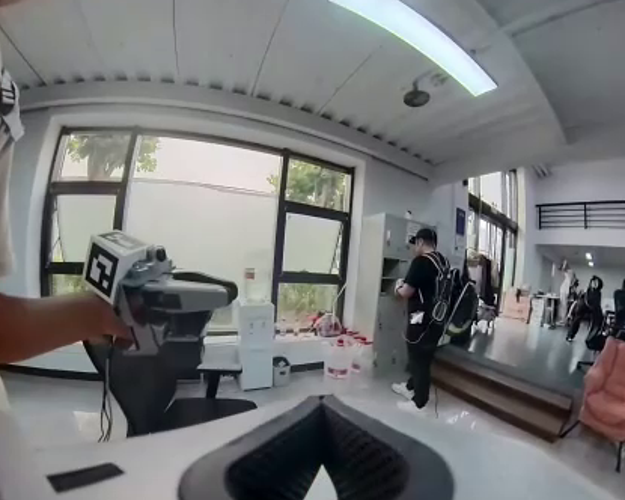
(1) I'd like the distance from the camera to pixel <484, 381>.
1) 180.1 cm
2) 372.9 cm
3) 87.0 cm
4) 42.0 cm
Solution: 1
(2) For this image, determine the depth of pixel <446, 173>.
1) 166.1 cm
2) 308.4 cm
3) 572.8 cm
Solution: 2
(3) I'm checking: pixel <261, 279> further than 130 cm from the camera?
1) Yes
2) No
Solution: 1
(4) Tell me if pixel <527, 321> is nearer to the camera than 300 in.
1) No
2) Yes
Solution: 2
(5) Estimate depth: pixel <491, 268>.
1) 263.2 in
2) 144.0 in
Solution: 2
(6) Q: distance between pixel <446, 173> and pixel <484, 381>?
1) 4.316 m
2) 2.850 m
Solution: 2
